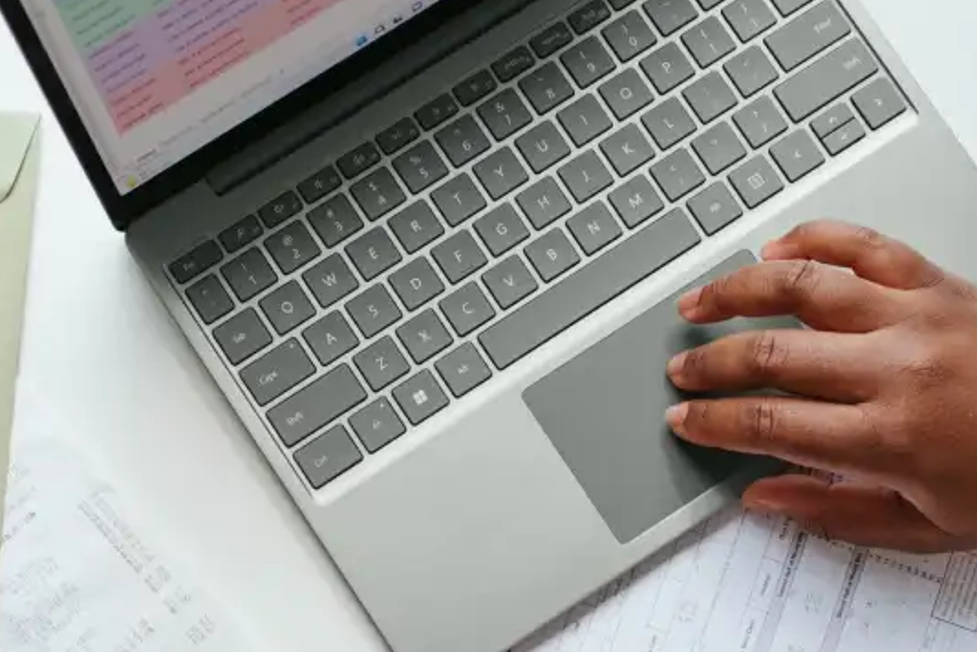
What's the distance to the laptop keyboard located at (533, 191) from the camera position? -> About 101.7 centimetres.
how far the laptop located at (478, 85) from the laptop keyboard located at (533, 191) -> About 4.4 centimetres.
Say the depth of point (485, 363). -> About 100.1 centimetres.
what depth is the laptop located at (478, 85) at -> About 102.4 centimetres.
In this picture, how far from the camera is point (752, 522)? -> About 101.1 centimetres.
Where along the depth axis is point (765, 612), counting from the camera? -> About 100.0 centimetres.
Tell me how far into the scene point (621, 532) sits, measured from the camera. -> About 99.4 centimetres.
From point (621, 532), how far is point (752, 522)? -> About 5.0 centimetres.
